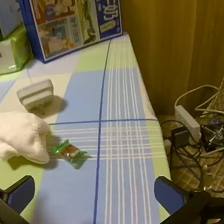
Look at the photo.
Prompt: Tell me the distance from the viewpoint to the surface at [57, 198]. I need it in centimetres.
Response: about 23.1 cm

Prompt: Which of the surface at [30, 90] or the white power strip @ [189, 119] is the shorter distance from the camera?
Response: the surface at [30, 90]

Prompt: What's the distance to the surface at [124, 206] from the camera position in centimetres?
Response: about 22.0 cm

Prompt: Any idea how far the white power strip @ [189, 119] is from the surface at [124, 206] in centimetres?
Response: about 52.9 cm

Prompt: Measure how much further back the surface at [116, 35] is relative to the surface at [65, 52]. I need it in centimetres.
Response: about 8.4 cm

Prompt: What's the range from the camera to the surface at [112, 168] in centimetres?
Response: about 26.4 cm

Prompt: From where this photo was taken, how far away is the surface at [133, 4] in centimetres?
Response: about 63.1 cm

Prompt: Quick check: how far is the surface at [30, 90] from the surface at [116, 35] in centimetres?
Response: about 40.5 cm

